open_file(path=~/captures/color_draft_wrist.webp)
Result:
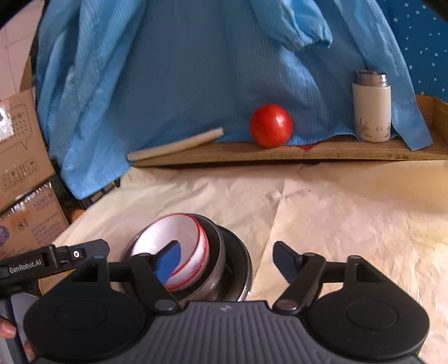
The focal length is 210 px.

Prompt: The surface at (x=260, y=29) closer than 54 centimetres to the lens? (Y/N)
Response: Y

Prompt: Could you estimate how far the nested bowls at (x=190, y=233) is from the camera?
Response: Around 20.1 centimetres

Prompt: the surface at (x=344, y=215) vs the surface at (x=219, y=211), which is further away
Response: The surface at (x=219, y=211)

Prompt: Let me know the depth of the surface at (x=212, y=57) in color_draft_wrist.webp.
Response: Around 31.9 centimetres

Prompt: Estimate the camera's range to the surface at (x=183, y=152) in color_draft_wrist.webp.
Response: Around 41.1 centimetres

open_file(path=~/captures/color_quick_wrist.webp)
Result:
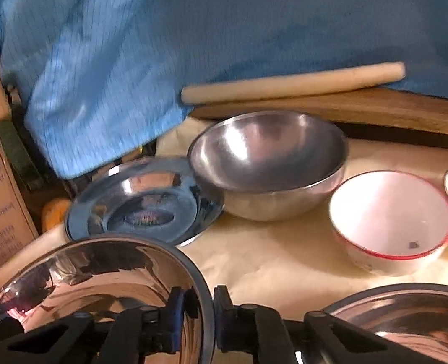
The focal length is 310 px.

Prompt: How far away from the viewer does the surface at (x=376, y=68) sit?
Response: Around 25.6 centimetres

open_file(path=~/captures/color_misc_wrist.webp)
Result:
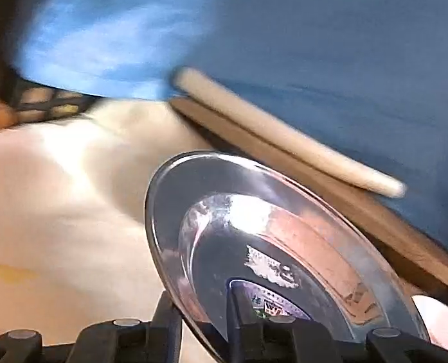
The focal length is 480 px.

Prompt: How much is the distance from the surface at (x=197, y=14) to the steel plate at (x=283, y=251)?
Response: Around 23.2 centimetres

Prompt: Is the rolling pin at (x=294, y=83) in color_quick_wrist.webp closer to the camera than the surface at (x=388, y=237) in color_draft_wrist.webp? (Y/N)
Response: N

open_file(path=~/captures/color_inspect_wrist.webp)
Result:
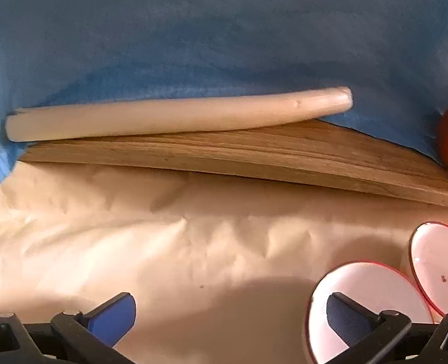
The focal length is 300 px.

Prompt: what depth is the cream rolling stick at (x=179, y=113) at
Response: Around 17.1 centimetres

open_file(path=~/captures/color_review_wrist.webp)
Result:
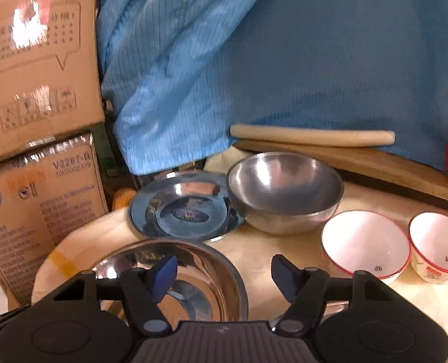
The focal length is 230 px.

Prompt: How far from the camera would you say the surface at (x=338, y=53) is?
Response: Around 23.6 centimetres

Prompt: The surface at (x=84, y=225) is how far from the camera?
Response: Around 25.9 centimetres

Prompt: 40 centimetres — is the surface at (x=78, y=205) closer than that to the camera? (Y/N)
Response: Y

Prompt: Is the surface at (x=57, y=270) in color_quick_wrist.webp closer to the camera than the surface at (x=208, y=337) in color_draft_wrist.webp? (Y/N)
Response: N

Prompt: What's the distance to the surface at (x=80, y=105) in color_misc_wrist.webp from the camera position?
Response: Around 39.8 centimetres

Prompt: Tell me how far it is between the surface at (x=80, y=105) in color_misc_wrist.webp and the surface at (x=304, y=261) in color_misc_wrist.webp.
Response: Around 25.7 centimetres

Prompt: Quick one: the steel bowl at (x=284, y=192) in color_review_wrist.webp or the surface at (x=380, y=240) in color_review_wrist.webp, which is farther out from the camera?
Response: The steel bowl at (x=284, y=192) in color_review_wrist.webp

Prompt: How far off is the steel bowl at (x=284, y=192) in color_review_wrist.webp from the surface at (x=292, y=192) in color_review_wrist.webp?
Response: Around 1.0 centimetres

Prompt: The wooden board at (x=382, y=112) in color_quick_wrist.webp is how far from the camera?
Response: Around 23.5 centimetres

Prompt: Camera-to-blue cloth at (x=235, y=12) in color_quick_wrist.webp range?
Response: Around 28.4 centimetres

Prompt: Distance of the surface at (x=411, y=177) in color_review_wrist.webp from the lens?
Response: Around 19.2 centimetres

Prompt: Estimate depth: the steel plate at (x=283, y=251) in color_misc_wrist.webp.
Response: Around 22.9 centimetres

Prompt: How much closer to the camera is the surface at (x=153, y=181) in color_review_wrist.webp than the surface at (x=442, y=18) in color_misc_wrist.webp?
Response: 7.5 centimetres

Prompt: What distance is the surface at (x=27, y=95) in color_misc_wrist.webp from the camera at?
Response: Around 31.8 centimetres

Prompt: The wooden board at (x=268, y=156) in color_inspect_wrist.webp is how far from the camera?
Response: Around 17.8 centimetres

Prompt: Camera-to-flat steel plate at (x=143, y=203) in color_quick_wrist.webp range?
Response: Around 30.1 centimetres

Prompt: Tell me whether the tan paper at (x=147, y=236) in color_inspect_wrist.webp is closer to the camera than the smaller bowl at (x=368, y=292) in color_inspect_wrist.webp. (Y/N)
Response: N

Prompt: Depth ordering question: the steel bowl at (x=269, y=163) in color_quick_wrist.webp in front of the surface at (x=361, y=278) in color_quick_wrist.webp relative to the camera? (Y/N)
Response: N

